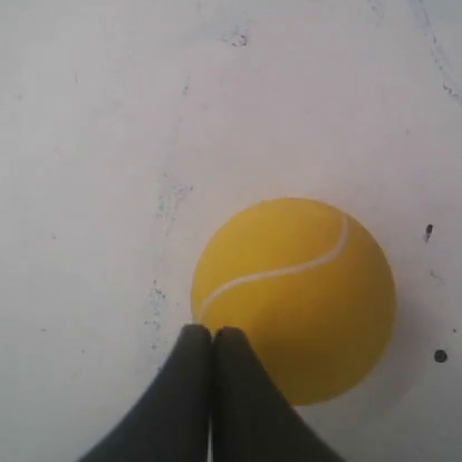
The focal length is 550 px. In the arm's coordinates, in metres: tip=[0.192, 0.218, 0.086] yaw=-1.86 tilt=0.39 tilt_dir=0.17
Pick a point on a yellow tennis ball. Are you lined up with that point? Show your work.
Yellow tennis ball: at (292, 273)
Going straight down, the gripper lands at: (246, 310)
Offset right in the image ≈ 0.017 m
Offset up in the image ≈ 0.019 m
Image right, in the arm's axes = (cos(yaw), sin(yaw)) = (cos(-1.86), sin(-1.86)) = (-0.285, -0.958)
Image up, in the arm's axes = (-sin(yaw), cos(yaw)) = (0.958, -0.285)
Move = offset right × image right + offset up × image up = 0.017 × (-0.285, -0.958) + 0.019 × (0.958, -0.285) = (0.013, -0.022) m
New position = tip + move = (0.192, 0.218) + (0.013, -0.022) = (0.205, 0.196) m
Length of the move = √(0.013² + (-0.022)²) = 0.026 m
Lined up (within 0.02 m)? 0.026 ≥ 0.02, so no
